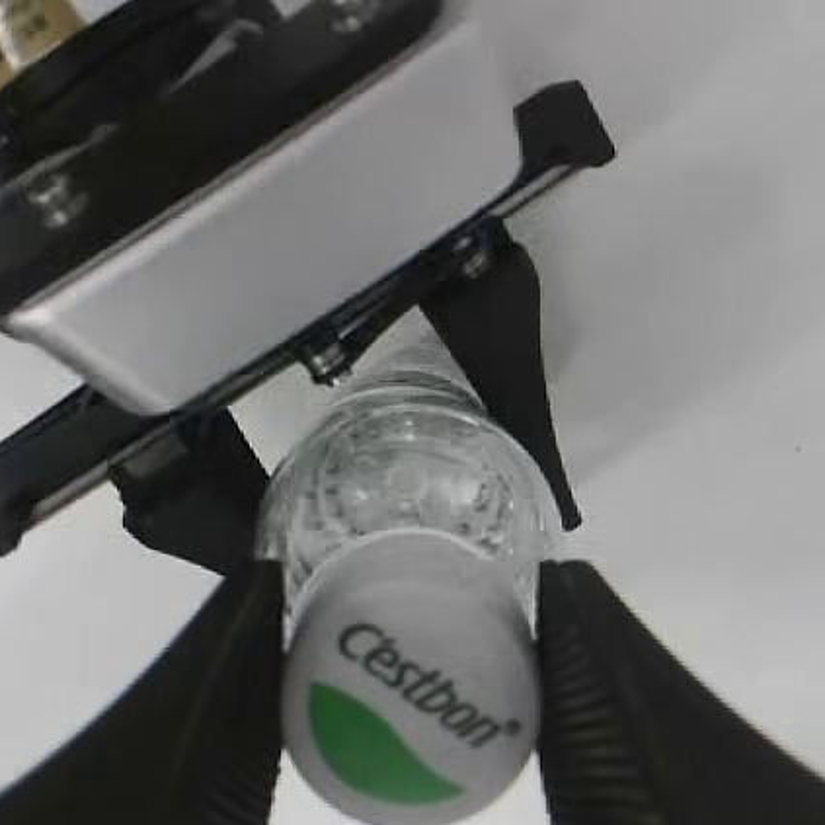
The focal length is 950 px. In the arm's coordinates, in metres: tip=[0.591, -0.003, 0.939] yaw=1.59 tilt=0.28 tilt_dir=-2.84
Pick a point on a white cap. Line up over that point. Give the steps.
White cap: pixel (410, 712)
Where the gripper would land: (415, 633)
Gap right in the image ≈ 0.001 m
Gap up in the image ≈ -0.002 m
Image right, in the arm's axes = (cos(yaw), sin(yaw)) = (cos(1.59), sin(1.59)) = (-0.019, 1.000)
Image up, in the arm's axes = (-sin(yaw), cos(yaw)) = (-1.000, -0.019)
Move = gap right × image right + gap up × image up = 0.001 × (-0.019, 1.000) + (-0.002) × (-1.000, -0.019) = (0.002, 0.001) m
Goal = tip + move = (0.591, -0.003) + (0.002, 0.001) = (0.593, -0.002) m
Length of the move = √(0.002² + 0.001²) = 0.002 m
Lined up before moving (within 0.02 m)? 0.002 < 0.02, so yes
